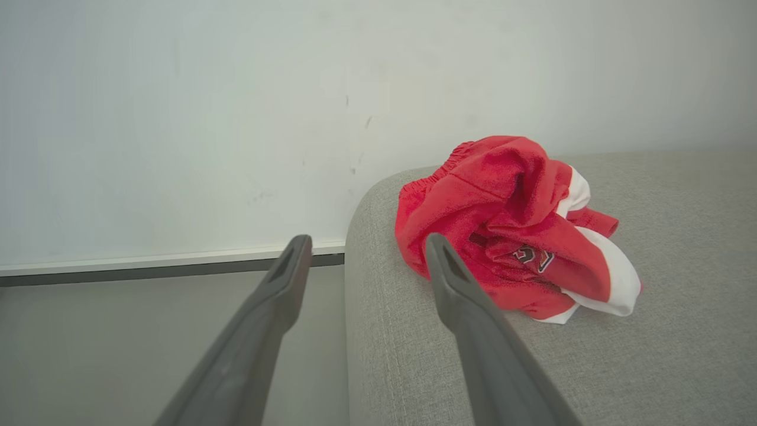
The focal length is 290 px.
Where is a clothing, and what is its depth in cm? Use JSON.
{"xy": [503, 200], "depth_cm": 18.6}
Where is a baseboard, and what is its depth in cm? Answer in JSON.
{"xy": [332, 247], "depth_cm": 64.2}
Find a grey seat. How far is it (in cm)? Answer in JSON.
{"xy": [655, 367], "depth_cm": 16.9}
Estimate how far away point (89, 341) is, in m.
0.561
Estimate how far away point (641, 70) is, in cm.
43.7
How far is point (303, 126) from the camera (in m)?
0.474
